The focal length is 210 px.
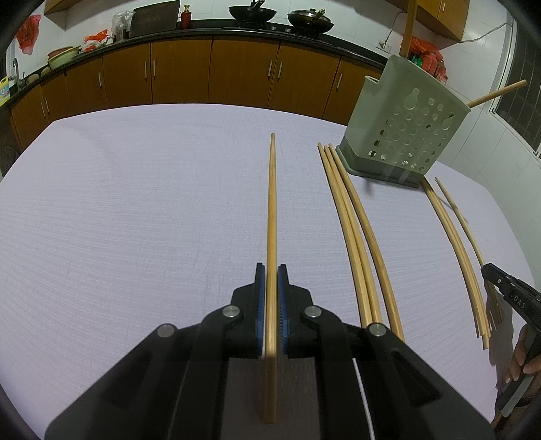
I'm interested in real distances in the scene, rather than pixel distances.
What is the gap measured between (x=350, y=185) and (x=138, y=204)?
203 millimetres

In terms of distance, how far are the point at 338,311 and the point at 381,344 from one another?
2.80 inches

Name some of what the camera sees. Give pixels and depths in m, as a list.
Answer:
- table [134,202]: 0.151 m

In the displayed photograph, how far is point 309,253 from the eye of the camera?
15.0cm

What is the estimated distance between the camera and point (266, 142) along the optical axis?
236mm

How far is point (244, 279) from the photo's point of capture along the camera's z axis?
0.129 meters

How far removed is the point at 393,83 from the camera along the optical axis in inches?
5.38

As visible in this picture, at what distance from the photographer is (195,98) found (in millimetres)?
1097

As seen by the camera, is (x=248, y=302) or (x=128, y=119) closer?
(x=248, y=302)

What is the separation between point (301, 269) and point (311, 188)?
0.286 ft

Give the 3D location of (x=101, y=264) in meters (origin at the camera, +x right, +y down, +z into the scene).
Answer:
(-0.120, 0.032, 0.112)

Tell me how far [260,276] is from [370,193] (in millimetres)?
168

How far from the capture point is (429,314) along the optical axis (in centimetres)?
12.7

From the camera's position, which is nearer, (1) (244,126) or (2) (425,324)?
(2) (425,324)

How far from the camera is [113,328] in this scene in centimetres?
8.8

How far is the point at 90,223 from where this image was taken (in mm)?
129

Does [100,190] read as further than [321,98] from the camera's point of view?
No

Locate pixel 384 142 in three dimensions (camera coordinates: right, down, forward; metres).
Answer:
(0.124, -0.084, 0.193)
